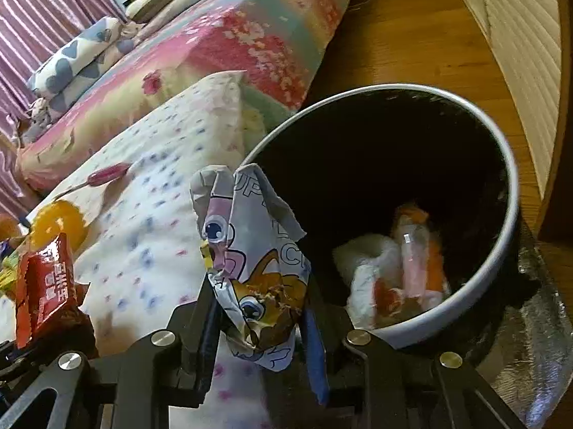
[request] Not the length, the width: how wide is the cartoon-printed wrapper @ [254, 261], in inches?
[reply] 1.2
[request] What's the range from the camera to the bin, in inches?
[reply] 10.3
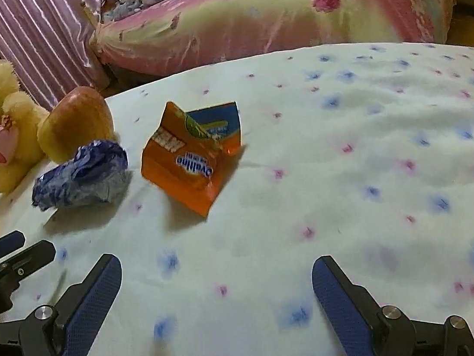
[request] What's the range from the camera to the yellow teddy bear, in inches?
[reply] 12.7
